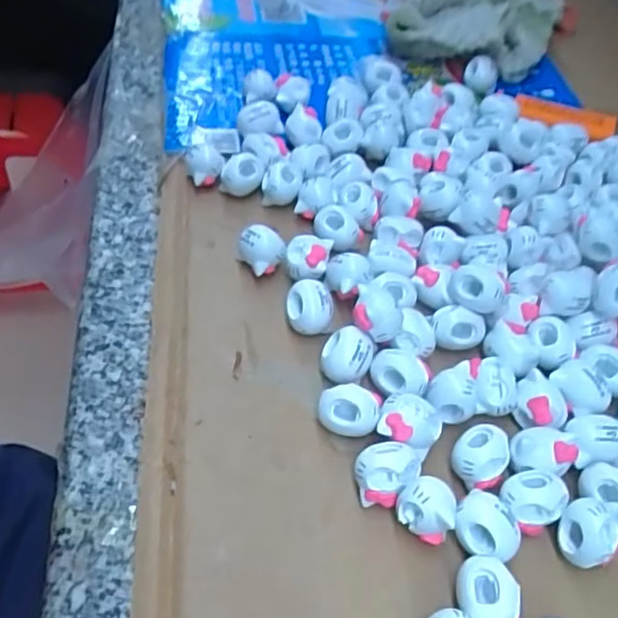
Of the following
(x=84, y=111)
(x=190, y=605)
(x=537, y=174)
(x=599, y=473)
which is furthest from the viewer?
(x=84, y=111)

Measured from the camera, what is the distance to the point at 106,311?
31.1cm

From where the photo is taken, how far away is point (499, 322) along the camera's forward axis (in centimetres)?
29.8

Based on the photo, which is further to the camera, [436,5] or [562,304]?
[436,5]

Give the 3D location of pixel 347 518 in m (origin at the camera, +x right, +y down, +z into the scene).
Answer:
(0.015, 0.083, 0.250)

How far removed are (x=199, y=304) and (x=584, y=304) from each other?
0.606 ft

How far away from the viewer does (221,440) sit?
0.266 m

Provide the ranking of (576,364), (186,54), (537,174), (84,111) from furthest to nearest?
1. (84,111)
2. (186,54)
3. (537,174)
4. (576,364)

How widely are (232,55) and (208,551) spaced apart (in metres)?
0.346

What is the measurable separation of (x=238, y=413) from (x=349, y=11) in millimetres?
379

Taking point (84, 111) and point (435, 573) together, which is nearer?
point (435, 573)

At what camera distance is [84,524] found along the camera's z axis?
24.5cm

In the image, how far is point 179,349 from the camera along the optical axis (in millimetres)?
291

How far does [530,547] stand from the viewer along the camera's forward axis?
0.248 m

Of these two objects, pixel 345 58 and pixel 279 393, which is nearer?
pixel 279 393

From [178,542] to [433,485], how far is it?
0.323 ft

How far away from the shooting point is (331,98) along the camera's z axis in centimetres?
39.4

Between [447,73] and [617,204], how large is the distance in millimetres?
166

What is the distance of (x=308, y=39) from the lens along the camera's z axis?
18.84 inches

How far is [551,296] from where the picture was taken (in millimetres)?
304

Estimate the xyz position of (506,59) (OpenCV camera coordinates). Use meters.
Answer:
(0.140, -0.177, 0.449)

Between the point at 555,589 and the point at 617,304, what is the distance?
0.131 meters

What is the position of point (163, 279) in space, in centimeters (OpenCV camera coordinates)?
(-7.4, -1.5, 32.5)
